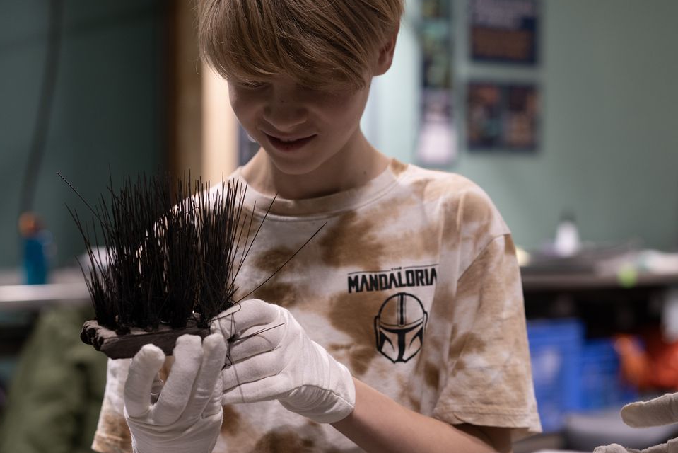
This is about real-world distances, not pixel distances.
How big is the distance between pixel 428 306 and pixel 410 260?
0.20 ft

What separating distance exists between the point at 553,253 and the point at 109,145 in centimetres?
188

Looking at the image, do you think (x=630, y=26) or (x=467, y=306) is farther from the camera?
(x=630, y=26)

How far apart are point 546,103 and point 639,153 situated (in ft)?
1.94

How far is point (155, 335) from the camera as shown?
29.2 inches

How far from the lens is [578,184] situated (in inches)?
142

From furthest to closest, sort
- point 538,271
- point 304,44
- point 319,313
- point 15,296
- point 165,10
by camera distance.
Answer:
1. point 165,10
2. point 538,271
3. point 15,296
4. point 319,313
5. point 304,44

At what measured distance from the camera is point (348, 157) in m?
1.04

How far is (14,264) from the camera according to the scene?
10.7ft

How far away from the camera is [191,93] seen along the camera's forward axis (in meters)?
3.19

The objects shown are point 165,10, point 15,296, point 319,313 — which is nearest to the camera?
point 319,313

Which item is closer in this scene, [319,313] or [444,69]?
[319,313]

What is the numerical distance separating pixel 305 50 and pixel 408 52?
8.10 ft

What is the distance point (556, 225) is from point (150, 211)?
2980 mm

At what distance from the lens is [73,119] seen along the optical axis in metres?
3.29

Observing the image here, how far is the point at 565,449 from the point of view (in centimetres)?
238

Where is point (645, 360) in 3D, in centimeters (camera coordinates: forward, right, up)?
(317, 122, -53)

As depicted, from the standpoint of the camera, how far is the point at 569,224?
3.49 metres

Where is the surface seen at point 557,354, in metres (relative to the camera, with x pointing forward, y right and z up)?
(2.90, 0.80, -0.47)

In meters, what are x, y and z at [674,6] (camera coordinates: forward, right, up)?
(3.84, 1.62, 1.06)

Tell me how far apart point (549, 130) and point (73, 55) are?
81.1 inches

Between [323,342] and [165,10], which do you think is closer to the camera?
[323,342]

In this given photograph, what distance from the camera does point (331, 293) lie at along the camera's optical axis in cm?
99
